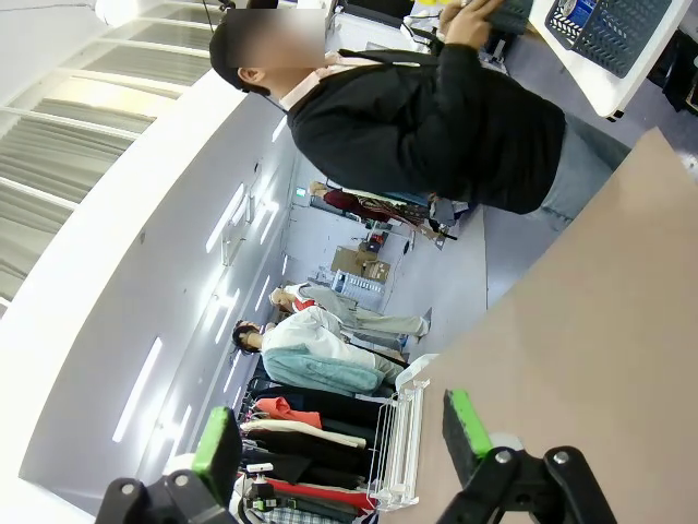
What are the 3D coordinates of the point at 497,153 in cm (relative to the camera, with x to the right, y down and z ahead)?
(33.2, -26.0, 78.5)

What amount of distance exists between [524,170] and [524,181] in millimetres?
27

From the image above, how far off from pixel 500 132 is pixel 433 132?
0.160 metres

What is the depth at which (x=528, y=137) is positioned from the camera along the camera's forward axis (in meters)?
0.774

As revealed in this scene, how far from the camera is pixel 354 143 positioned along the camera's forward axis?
2.568ft

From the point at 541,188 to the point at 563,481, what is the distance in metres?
0.878

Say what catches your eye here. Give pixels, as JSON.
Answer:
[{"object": "dispenser", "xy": [398, 443]}]

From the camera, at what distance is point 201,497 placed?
84 mm

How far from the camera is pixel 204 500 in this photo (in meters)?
0.084

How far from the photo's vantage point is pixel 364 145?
2.555 ft

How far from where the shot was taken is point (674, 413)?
0.328 metres

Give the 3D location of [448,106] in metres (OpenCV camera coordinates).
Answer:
(0.205, -0.326, 0.710)

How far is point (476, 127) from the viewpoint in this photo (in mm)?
739

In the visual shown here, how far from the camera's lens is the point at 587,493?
0.076m
